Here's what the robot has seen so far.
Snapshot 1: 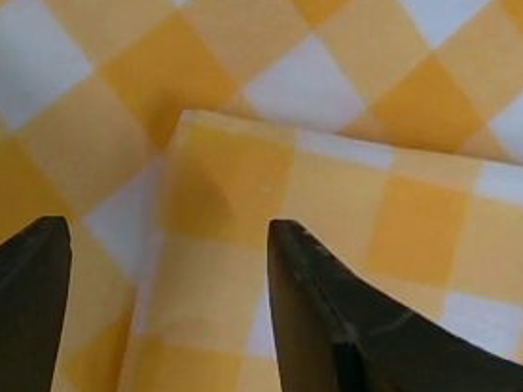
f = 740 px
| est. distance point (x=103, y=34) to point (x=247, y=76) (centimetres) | 3.8 |
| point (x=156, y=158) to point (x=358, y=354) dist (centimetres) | 11.1 |
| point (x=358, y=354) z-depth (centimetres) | 8.1 |
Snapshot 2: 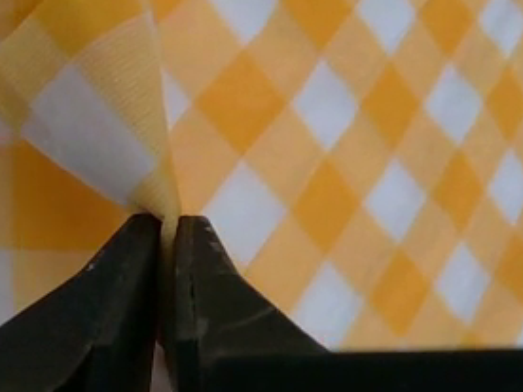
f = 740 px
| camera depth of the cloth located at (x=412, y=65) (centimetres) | 29.0 |
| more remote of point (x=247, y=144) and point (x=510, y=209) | point (x=510, y=209) |
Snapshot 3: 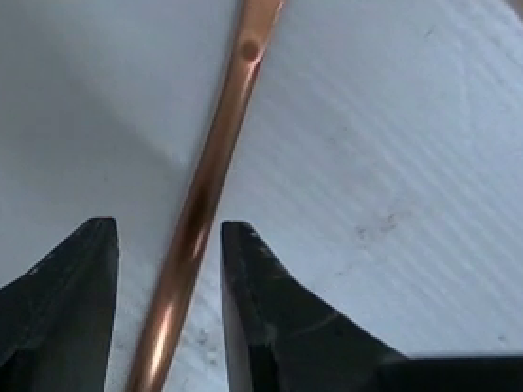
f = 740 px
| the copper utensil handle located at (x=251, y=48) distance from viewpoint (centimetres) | 15.9 |
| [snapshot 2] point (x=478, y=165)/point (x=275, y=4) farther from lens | point (x=478, y=165) |
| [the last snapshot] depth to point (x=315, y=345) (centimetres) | 8.4 |
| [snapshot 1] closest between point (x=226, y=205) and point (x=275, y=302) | point (x=275, y=302) |
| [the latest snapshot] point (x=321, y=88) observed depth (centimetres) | 16.2 |
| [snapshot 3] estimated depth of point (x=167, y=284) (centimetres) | 17.4 |
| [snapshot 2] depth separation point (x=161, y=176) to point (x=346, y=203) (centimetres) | 11.7 |
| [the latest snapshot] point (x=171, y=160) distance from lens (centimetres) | 16.6 |
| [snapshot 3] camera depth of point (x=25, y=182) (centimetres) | 16.7 |
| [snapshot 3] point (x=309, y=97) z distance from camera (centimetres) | 16.3 |
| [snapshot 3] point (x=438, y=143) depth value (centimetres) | 16.7 |
